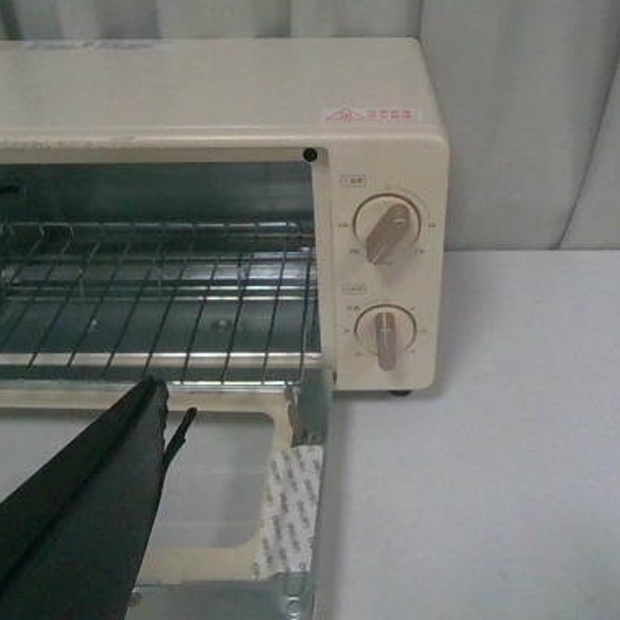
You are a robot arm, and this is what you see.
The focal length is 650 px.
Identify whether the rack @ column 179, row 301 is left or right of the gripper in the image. left
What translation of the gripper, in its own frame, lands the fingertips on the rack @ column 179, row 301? 13.9 cm left / 21.8 cm down / 32.1 cm forward
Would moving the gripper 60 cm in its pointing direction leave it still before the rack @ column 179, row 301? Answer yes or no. no
